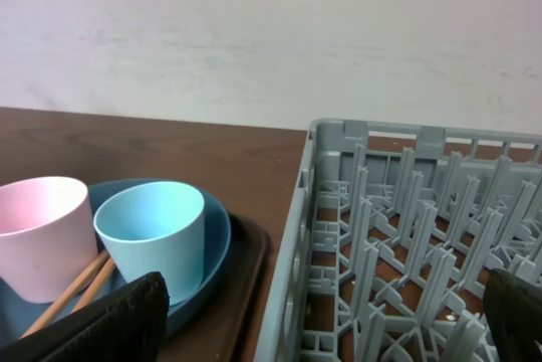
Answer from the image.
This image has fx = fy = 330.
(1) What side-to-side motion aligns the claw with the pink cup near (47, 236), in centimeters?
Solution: left: 19.1
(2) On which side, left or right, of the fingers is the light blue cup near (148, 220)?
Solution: left
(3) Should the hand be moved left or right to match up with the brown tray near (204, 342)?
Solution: left
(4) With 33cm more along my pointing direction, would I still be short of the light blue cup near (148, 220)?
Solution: Nope
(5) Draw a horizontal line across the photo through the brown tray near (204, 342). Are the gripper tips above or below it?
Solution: Above
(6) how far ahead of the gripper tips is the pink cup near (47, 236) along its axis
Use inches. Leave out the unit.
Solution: 4.6
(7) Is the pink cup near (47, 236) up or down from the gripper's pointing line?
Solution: down
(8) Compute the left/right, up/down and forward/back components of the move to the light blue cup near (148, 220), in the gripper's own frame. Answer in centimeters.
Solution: left: 14.7, down: 7.6, forward: 16.6
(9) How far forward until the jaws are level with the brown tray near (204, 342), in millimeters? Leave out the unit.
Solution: 100
